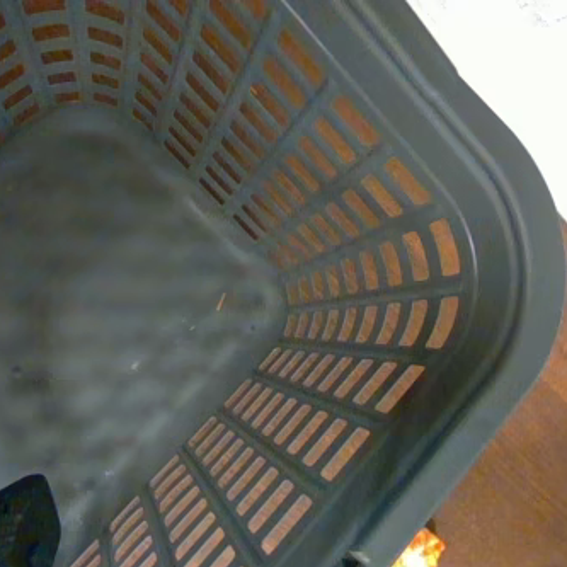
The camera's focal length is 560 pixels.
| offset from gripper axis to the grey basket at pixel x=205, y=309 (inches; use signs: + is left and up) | [3.9, -4.5] |
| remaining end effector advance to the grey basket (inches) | 12.1 |
